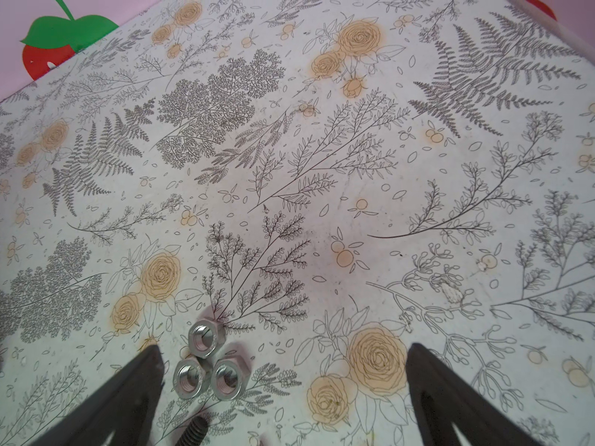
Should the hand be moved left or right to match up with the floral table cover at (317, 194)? right
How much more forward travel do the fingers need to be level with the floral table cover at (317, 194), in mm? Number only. 135
